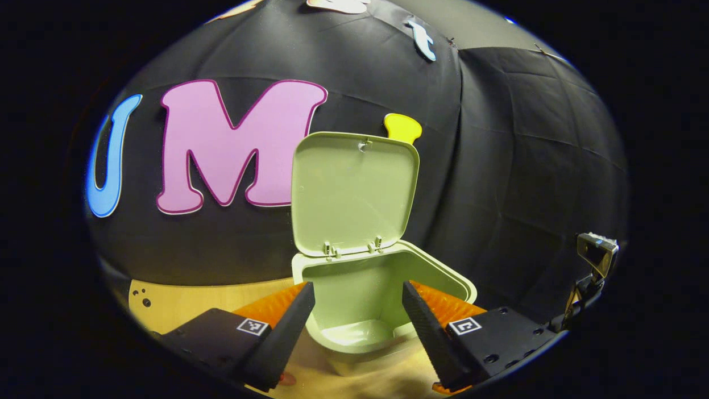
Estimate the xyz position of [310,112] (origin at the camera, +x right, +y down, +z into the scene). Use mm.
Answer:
(-90, -203, 325)

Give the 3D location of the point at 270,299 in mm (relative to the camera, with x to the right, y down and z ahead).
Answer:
(-59, 79, 99)

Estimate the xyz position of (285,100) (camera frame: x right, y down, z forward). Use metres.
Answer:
(-0.134, -0.221, 0.291)

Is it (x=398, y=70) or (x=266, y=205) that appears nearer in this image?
(x=266, y=205)

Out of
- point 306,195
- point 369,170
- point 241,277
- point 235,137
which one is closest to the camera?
point 306,195

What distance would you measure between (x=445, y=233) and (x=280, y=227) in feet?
2.147

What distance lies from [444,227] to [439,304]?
702mm

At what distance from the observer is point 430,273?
23.3cm

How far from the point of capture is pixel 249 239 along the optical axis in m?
0.355

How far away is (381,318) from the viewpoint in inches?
14.75

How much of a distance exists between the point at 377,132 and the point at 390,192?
0.243 metres

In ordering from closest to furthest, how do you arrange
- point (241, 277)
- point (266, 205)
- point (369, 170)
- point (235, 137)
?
point (369, 170), point (235, 137), point (266, 205), point (241, 277)

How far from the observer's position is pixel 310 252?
0.791ft

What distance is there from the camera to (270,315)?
0.078 metres

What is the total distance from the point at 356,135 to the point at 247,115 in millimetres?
228

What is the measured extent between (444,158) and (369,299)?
59.6 cm

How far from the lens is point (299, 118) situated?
31.9cm

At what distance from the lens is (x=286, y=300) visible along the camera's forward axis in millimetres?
101

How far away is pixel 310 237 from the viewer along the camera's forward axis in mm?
236

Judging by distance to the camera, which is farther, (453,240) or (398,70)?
(453,240)

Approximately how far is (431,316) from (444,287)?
0.534 feet

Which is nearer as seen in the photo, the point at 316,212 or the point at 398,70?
the point at 316,212

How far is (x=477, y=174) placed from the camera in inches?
22.77
